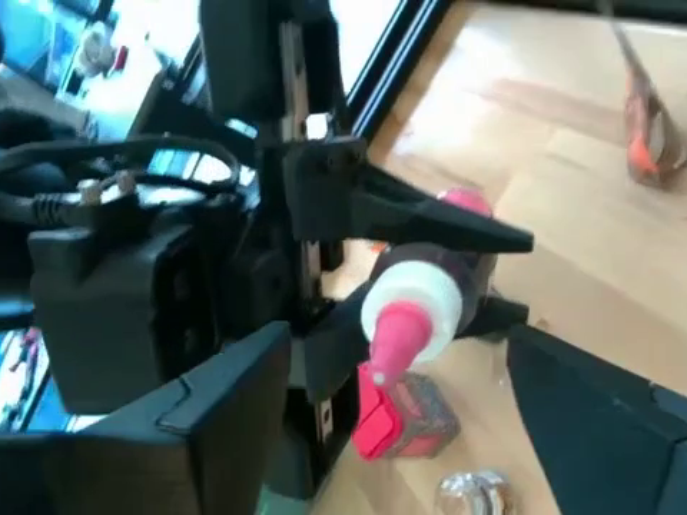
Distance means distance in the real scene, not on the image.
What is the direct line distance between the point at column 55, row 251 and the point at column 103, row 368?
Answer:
approx. 3.3 centimeters
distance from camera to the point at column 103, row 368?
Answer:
approx. 12.4 centimeters
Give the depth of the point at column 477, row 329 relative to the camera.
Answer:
approx. 15.4 centimeters
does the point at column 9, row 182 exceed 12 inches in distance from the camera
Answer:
nope
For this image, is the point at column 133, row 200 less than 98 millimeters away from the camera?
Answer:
nope
